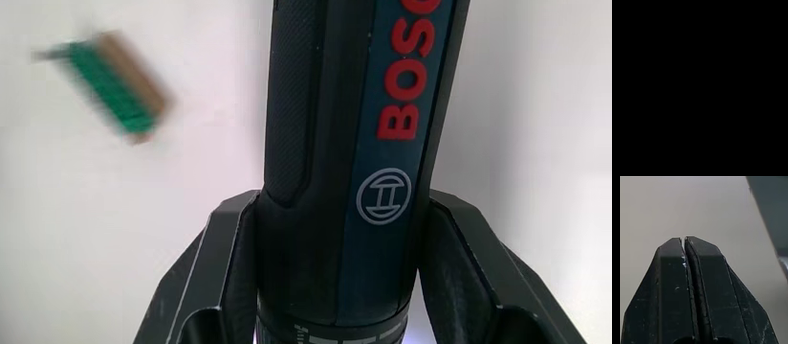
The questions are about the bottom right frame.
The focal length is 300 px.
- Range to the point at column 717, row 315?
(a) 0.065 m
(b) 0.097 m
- a
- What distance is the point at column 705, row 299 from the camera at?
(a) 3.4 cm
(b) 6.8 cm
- b
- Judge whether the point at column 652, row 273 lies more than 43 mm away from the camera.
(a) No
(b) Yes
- b
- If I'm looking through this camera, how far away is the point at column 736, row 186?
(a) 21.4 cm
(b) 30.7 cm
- b
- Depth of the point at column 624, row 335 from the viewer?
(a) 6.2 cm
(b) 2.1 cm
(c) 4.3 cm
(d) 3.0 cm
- a
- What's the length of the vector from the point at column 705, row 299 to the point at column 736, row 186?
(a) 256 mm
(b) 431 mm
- a
